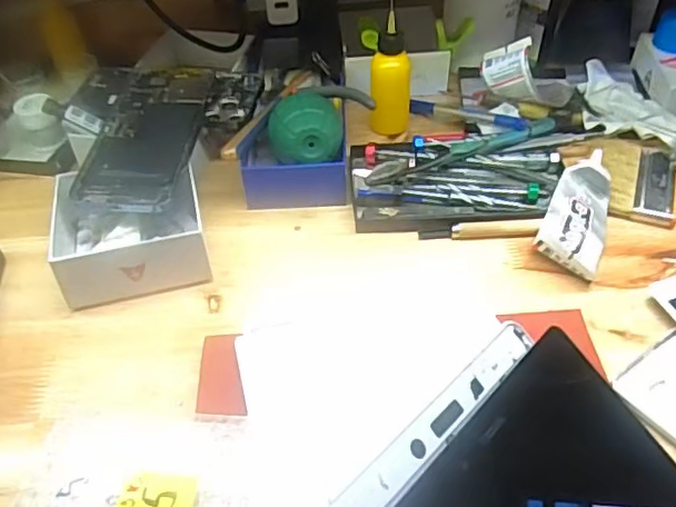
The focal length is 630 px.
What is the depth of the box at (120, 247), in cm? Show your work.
Endpoints: (47, 250), (207, 250)
Actual span ≈ 11.9 cm
Apparent span = 207 - 47 = 160 px
Depth = focal length × actual span / apparent span = 630 × 11.9 / 160 = 46.9 cm
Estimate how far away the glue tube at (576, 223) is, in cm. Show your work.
Endpoints: (601, 149), (555, 263)
Actual span ≈ 9.3 cm
Apparent span = √((601 - 555)² + (263 - 149)²) = 123 px
Depth = focal length × actual span / apparent span = 630 × 9.3 / 123 = 47.6 cm
